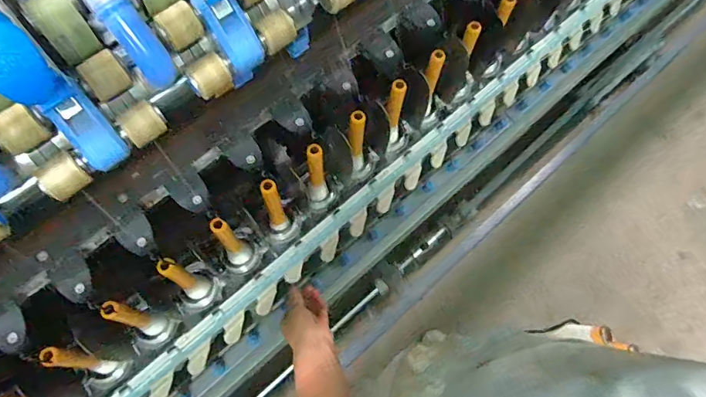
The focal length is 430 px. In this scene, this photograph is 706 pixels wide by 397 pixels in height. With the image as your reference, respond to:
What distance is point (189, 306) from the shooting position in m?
0.555

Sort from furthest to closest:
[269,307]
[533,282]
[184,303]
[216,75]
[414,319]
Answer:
1. [533,282]
2. [414,319]
3. [269,307]
4. [184,303]
5. [216,75]

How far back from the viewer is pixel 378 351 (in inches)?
47.37

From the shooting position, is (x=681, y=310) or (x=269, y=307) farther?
(x=681, y=310)

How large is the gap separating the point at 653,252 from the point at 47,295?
5.214ft

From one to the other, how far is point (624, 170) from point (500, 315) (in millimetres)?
655

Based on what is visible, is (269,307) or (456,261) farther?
(456,261)

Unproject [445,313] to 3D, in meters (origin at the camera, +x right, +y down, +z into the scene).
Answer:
(0.279, 0.355, 1.363)

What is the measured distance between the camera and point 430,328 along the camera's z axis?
1327 mm

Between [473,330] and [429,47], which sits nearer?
[429,47]

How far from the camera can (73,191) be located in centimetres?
30.8

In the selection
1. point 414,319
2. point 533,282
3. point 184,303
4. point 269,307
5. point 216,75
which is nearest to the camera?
point 216,75

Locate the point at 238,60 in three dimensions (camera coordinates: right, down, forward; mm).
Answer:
(-96, -114, 351)

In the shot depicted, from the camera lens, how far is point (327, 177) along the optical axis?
24.20 inches

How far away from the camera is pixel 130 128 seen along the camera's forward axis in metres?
0.312

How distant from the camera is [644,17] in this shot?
3.451 feet

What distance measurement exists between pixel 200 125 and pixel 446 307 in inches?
43.45

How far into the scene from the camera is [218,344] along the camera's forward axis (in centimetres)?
70.0

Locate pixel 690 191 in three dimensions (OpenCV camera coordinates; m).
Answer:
(1.068, -0.023, 1.475)

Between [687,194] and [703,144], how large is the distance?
451 millimetres

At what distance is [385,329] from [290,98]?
0.903 m

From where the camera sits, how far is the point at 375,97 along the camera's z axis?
543 mm

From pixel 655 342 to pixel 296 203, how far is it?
52.46 inches
